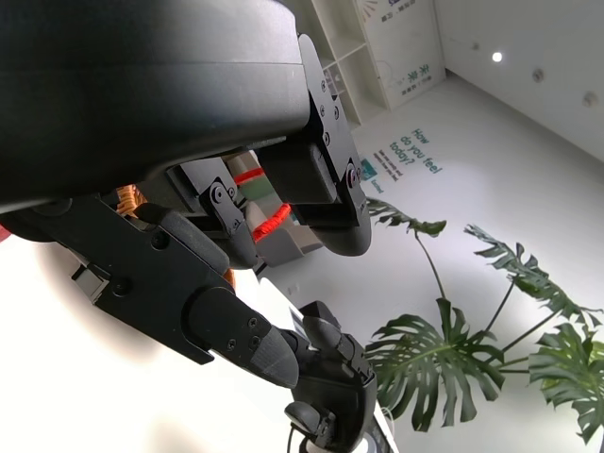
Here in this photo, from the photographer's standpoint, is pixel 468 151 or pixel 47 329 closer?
pixel 47 329

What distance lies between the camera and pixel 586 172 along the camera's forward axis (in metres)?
2.558

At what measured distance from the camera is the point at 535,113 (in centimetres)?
288.2

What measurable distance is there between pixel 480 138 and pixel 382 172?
34.55 inches

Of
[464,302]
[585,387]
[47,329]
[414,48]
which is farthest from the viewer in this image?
[414,48]

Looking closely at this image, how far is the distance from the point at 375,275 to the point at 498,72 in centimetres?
195.1

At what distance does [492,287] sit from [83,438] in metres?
2.592

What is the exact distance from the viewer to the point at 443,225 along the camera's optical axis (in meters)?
2.059

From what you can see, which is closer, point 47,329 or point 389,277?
point 47,329

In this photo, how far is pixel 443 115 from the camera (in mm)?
3544

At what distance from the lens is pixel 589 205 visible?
2433mm

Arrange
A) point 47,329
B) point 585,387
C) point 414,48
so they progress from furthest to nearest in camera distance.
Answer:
point 414,48 > point 585,387 > point 47,329

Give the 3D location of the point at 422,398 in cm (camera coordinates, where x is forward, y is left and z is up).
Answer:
(144.1, -44.6, -66.8)

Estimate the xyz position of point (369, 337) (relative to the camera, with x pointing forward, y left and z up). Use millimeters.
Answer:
(2623, -437, -778)

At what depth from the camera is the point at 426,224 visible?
206.3 centimetres

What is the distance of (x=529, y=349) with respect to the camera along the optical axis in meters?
2.138

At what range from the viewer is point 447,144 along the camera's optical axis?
332.0cm

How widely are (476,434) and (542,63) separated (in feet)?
7.930

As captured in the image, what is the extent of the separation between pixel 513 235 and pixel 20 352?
283.5 cm

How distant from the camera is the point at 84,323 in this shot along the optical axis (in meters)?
0.317

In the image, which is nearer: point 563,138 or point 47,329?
point 47,329

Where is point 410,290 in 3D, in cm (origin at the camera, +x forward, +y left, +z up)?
(270.2, -74.3, -46.0)

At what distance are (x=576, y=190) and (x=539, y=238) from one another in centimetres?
43.8
